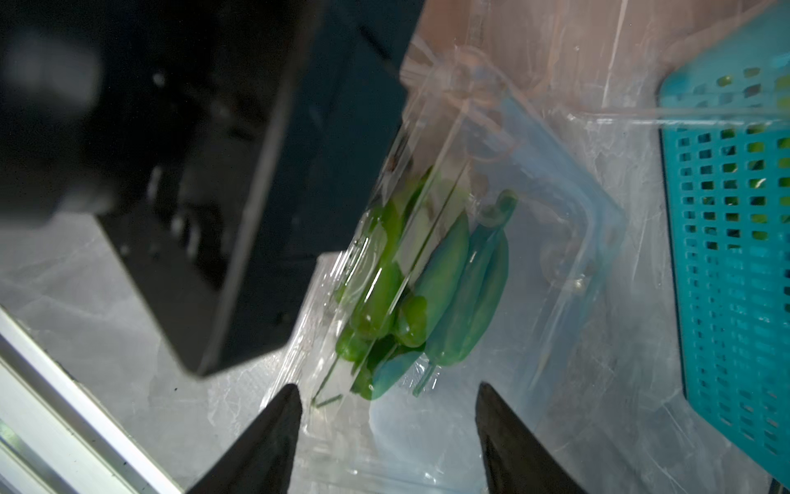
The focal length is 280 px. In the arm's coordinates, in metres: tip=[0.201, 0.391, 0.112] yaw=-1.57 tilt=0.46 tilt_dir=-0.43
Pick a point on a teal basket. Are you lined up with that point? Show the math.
Teal basket: pixel (714, 204)
Where the gripper would land: (360, 313)
Offset right in the image: about 0.252 m
Offset up in the image: about 0.073 m
Image right, in the arm's axes = (cos(yaw), sin(yaw)) = (cos(-1.57), sin(-1.57)) = (0.001, -1.000)
Image up, in the arm's axes = (-sin(yaw), cos(yaw)) = (1.000, 0.001)
Move = offset right * image right + offset up * image up = 0.252 * (0.001, -1.000) + 0.073 * (1.000, 0.001) = (0.073, -0.252) m
New position = tip + move = (0.201, 0.391) + (0.073, -0.252) = (0.274, 0.139) m
Distance to move = sqrt(0.073^2 + (-0.252)^2) = 0.262 m
Lined up (within 0.02 m)? 0.262 >= 0.02, so no
